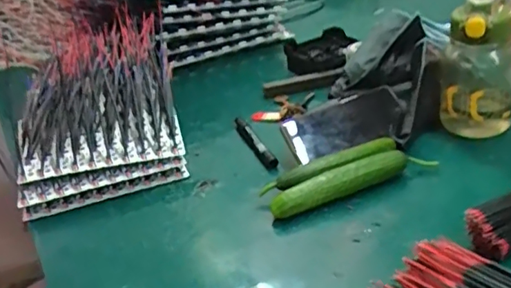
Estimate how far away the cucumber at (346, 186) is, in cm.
60.9
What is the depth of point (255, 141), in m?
0.719
